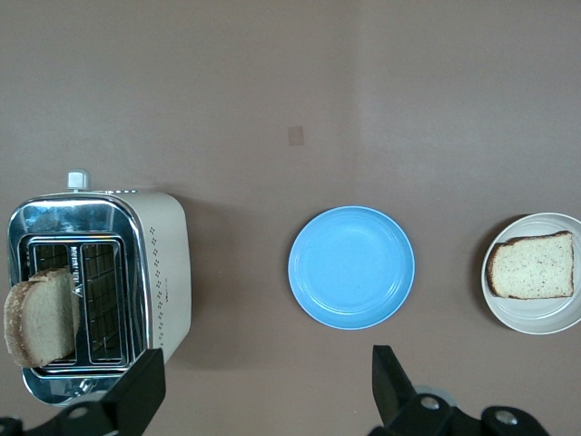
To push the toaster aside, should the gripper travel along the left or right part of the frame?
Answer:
left
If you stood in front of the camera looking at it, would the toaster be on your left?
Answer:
no
